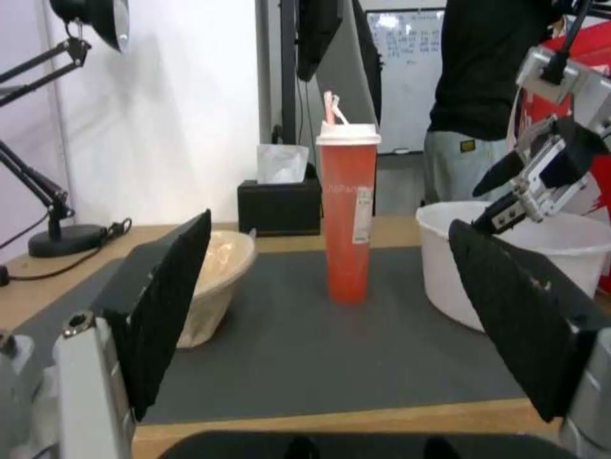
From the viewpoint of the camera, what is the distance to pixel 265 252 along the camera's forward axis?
26.08 inches

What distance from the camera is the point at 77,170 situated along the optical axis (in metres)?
0.866

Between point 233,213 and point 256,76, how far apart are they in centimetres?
29.7

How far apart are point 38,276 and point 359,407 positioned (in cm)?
60.0

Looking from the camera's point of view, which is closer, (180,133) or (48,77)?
(48,77)

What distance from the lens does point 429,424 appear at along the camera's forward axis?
0.909 feet

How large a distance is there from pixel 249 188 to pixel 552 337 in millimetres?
691

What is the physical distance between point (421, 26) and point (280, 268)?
2.738 m

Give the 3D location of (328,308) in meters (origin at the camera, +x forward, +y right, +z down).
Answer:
(0.443, 0.033, 0.084)

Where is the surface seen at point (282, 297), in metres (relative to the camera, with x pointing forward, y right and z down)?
(0.474, -0.034, 0.077)

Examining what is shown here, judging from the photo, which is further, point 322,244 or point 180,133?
point 180,133

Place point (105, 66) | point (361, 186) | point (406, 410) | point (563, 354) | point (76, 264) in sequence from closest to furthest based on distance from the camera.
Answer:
point (563, 354) < point (406, 410) < point (361, 186) < point (76, 264) < point (105, 66)

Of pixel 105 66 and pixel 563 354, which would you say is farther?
pixel 105 66

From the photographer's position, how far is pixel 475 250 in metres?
0.110

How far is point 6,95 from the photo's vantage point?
653 mm

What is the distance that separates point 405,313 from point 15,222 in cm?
103.9

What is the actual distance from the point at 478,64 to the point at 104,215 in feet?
4.302

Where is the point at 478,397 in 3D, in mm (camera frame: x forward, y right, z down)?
(290, 165, 119)

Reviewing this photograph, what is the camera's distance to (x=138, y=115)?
85.5 cm

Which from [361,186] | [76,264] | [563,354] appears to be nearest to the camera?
[563,354]

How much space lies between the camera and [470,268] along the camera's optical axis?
11.4 cm

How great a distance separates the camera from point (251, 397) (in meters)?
0.296

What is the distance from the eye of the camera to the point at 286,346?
1.193 ft
